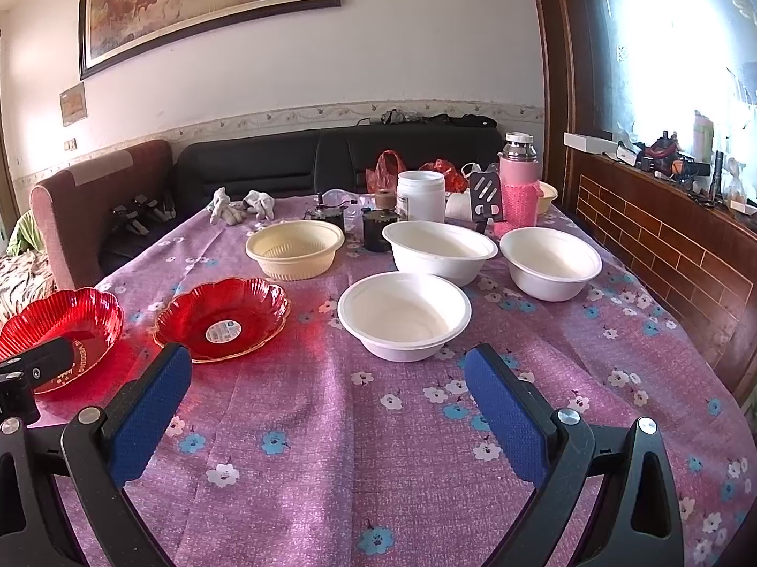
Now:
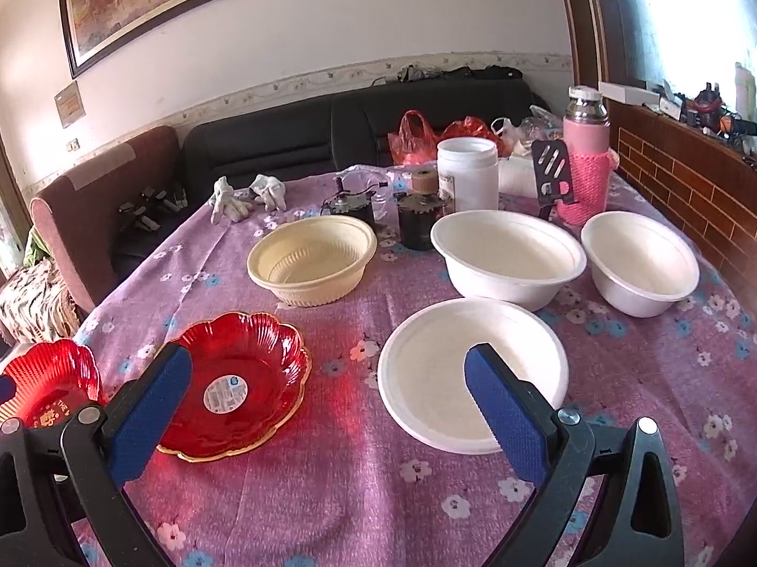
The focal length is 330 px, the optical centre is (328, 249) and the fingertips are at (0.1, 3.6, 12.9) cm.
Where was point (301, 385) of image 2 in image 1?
[282, 320]
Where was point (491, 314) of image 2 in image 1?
[421, 282]
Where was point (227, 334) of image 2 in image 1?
[226, 292]
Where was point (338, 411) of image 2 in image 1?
[307, 341]
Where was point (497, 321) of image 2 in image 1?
[424, 287]
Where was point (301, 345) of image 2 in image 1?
[284, 297]
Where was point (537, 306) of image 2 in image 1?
[458, 283]
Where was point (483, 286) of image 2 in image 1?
[416, 263]
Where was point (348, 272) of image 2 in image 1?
[321, 254]
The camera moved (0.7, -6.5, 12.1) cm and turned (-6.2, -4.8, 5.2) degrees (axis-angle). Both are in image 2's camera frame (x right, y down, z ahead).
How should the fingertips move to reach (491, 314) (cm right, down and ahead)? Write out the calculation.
Same point in image 1: (421, 282)
Lens distortion: too large to triangulate
Estimated depth ~ 23.5 cm
Right of the camera ~ 13.0 cm
Down from the camera ~ 5.1 cm
Offset = (right, down, depth) - fingertips = (13.0, 5.1, 23.5) - (0.1, 3.6, 12.9) = (12.9, 1.5, 10.6) cm
If I closed now, would that point be between the fingertips? no
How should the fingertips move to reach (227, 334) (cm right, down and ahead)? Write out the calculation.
Same point in image 1: (226, 292)
Lens distortion: small
Without the rotation = (226, 292) rotated by (6.2, 4.8, -5.2) degrees = (259, 263)
Shift in y = 263 - 334 = -71 px
Pixels from centre = 263 - 249 = 14 px
Depth = (focal length * move down - pixels from centre * move ahead) / shift = (330 * (-6.5) - 14 * 12.1) / (-71) = (-2145 - 169.4) / (-71) = -2314.4 / (-71) = 32.6 cm
Right of the camera ~ -10.6 cm
Down from the camera ~ 8.9 cm
Offset = (right, down, depth) - fingertips = (-10.6, 8.9, 32.6) - (0.1, 3.6, 12.9) = (-10.7, 5.3, 19.7) cm
If I closed now, would that point be between the fingertips? no
